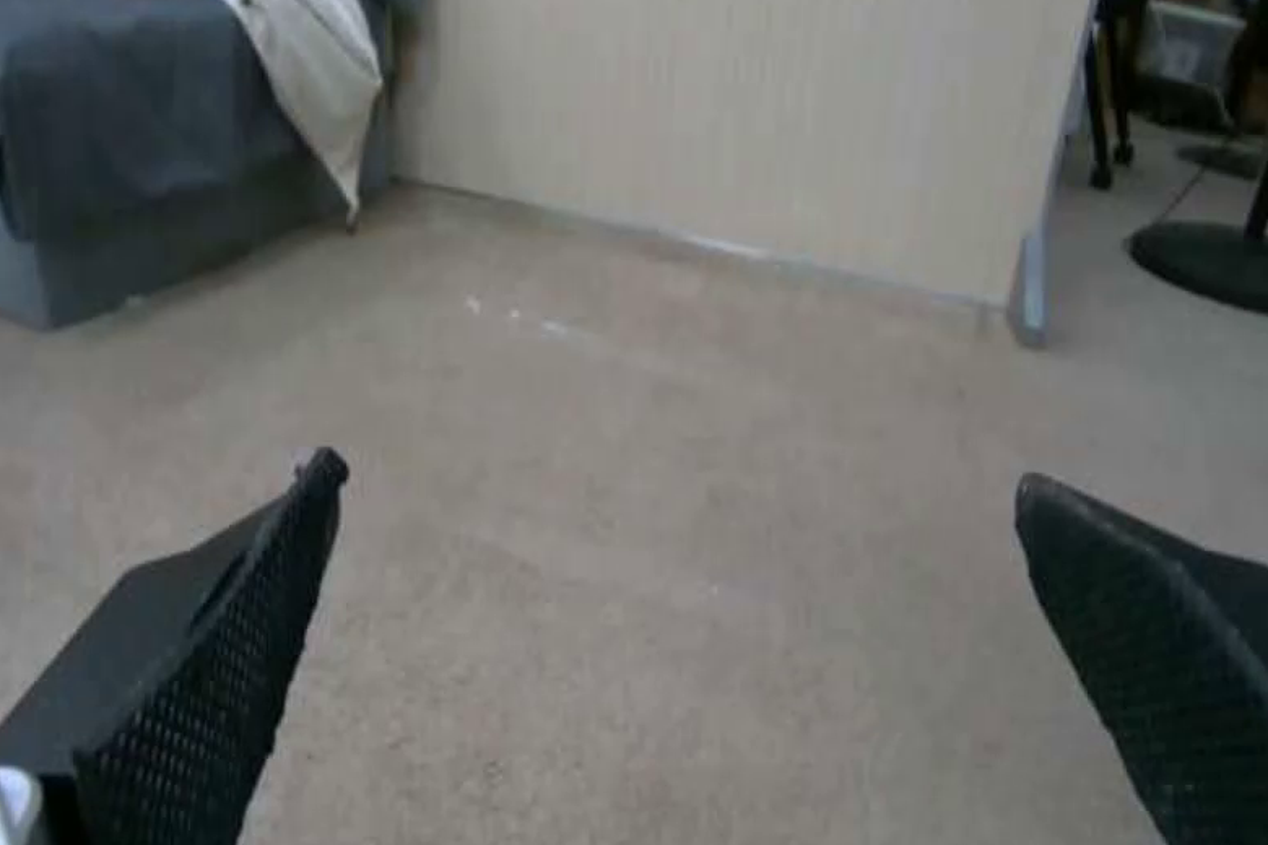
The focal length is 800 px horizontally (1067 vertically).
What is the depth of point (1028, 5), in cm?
112.0
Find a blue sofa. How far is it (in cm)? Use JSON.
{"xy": [34, 121], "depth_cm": 85.9}
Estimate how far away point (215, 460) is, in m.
0.78
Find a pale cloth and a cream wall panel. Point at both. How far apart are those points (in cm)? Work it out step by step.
Pale cloth: pixel (301, 31), depth ≈ 114.0 cm
Cream wall panel: pixel (751, 73), depth ≈ 127.0 cm
Offset in the image plane ≈ 67.2 cm
Depth offset = 127.0 − 114.0 = 13.0 cm
Distance = √(offset in the image plane² + depth offset²) = √(67.2² + 13.0²) = 68.4 cm
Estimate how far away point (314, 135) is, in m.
1.20
